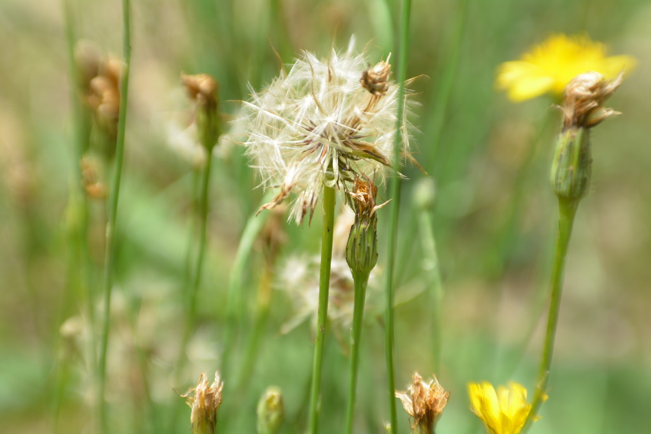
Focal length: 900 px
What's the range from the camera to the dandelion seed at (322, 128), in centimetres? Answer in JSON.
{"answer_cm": 15.6}

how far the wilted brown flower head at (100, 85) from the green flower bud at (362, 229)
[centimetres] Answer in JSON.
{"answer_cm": 8.0}

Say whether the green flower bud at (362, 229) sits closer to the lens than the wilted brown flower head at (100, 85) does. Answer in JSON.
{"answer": true}

